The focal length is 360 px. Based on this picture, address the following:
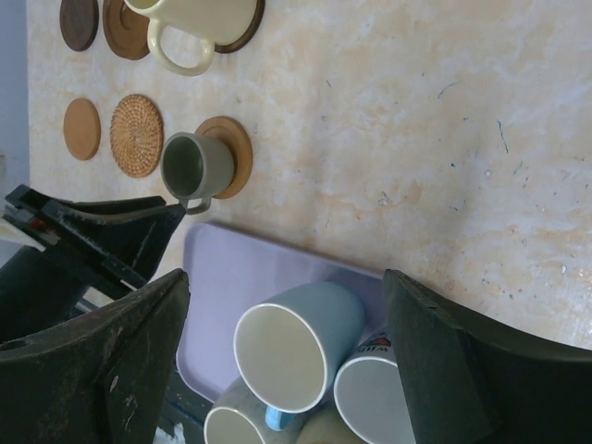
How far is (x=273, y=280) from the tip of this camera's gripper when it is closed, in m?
0.240

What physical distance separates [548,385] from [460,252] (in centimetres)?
25.0

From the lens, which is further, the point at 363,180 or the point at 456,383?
the point at 363,180

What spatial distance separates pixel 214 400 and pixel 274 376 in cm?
21.7

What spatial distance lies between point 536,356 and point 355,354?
0.646ft

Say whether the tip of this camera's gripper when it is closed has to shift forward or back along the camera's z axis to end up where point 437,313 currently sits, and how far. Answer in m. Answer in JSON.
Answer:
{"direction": "back", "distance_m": 0.053}

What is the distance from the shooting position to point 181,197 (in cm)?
36.2

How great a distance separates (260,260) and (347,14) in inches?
9.78

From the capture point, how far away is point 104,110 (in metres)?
0.508

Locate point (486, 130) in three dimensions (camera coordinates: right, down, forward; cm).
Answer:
(14.1, -7.0, 26.7)

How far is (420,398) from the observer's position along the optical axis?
0.107 meters

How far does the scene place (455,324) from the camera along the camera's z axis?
8.8 cm

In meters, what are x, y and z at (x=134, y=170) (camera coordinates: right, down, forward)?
(-0.215, -0.072, 0.480)

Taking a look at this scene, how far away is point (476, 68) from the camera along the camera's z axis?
26.5 centimetres

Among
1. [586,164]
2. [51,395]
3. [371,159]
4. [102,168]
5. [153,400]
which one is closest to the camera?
[51,395]

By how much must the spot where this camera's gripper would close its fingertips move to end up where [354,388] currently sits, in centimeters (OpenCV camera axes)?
(4.4, 9.2, 10.0)

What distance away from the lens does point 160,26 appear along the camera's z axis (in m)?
0.311

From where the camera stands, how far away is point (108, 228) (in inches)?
10.50

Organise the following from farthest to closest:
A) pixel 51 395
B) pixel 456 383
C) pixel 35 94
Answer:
pixel 35 94, pixel 456 383, pixel 51 395

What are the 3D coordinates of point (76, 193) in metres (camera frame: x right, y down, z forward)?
(-0.351, -0.050, 0.574)

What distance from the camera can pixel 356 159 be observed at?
0.323 metres

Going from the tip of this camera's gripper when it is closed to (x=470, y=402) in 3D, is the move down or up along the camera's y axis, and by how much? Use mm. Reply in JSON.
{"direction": "down", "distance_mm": 18}

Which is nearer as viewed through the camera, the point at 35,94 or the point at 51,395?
the point at 51,395

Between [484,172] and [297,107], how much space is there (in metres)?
0.176

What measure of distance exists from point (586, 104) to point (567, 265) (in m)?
0.109

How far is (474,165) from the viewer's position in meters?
0.274

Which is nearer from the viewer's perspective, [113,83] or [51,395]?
[51,395]
